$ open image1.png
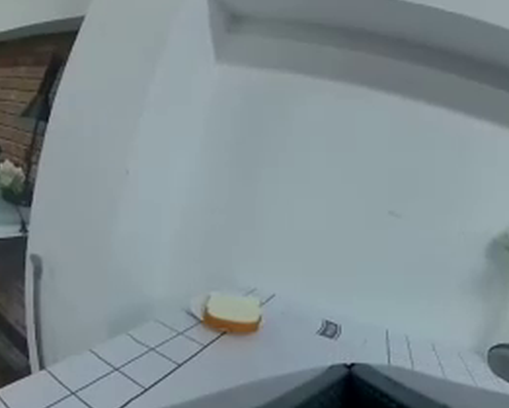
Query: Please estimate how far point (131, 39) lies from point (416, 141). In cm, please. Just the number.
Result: 77.0
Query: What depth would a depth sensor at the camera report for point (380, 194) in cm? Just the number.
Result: 66.1
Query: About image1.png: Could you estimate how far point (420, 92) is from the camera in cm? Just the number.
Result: 63.1
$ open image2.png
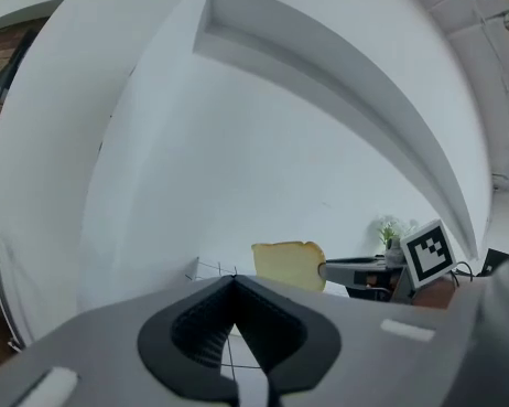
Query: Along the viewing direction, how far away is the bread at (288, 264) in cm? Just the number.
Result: 28.9
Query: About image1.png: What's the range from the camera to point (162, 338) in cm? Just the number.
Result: 45.7
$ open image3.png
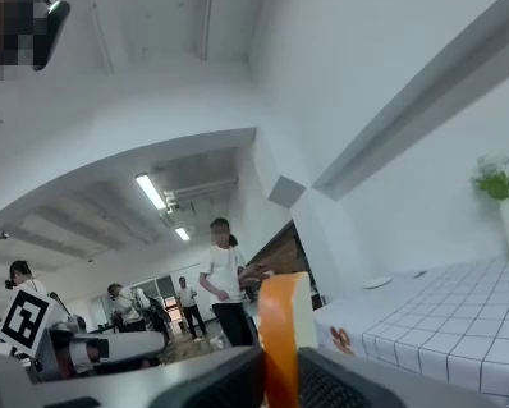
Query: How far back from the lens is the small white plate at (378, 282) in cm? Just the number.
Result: 82.2
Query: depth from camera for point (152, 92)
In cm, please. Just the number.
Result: 172.8
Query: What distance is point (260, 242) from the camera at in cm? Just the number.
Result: 323.4
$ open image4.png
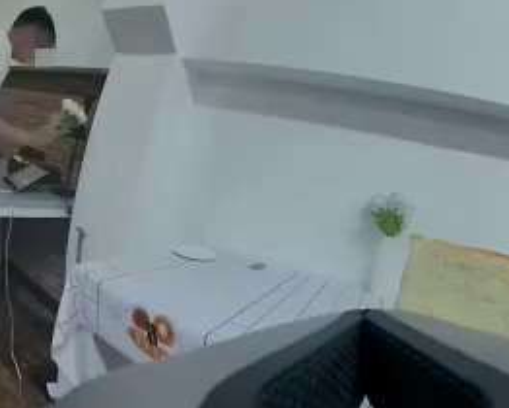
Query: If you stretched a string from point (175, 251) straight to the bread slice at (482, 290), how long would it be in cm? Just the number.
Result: 101.6
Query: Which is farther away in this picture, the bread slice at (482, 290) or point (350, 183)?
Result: point (350, 183)
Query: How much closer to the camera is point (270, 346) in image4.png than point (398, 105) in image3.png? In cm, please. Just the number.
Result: 60.9
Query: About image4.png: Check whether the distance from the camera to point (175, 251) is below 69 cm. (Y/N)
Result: N.
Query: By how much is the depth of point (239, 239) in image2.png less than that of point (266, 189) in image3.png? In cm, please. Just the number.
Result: 122.7
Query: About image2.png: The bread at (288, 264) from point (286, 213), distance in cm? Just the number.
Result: 25.0
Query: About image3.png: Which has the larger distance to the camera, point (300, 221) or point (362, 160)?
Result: point (300, 221)
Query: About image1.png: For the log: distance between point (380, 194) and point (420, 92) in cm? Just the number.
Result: 28.0
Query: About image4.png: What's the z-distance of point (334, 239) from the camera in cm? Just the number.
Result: 109.5
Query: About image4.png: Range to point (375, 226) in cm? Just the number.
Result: 102.8
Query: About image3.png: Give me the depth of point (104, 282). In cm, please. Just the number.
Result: 536.1
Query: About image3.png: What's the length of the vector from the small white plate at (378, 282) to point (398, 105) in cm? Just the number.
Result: 86.5
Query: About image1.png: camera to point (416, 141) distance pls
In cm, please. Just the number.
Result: 63.1
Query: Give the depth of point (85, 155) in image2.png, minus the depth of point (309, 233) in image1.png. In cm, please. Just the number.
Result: -53.5
